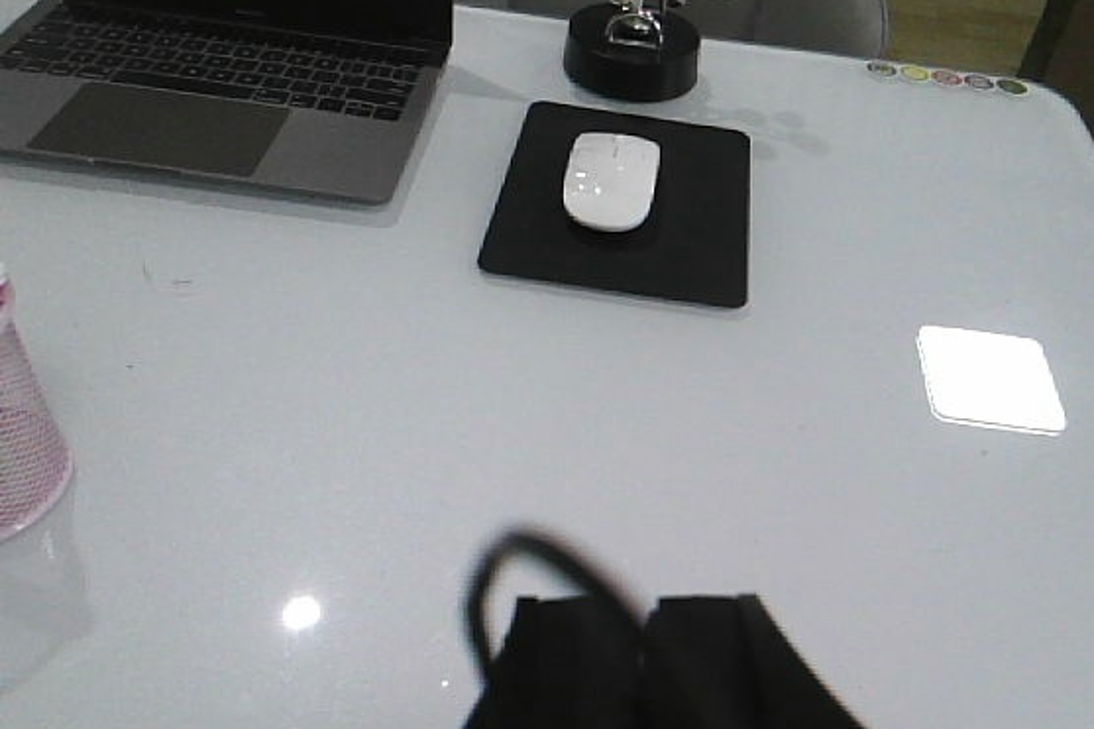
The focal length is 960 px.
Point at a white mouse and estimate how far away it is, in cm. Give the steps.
Position in the image: (613, 168)
Edges: (564, 176), (652, 188)
Apparent span = sqrt((652 - 564)^2 + (188 - 176)^2) = 89 px
Physical span: about 5.6 cm
Distance = focal length * physical span / apparent span = 960 * 5.6 / 89 = 60.4 cm
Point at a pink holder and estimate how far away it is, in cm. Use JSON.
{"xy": [36, 466], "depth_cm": 41.3}
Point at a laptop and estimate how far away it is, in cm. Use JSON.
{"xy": [260, 73], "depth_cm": 68.1}
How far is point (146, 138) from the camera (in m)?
0.611
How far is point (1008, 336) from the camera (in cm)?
58.6
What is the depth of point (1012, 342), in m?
0.581
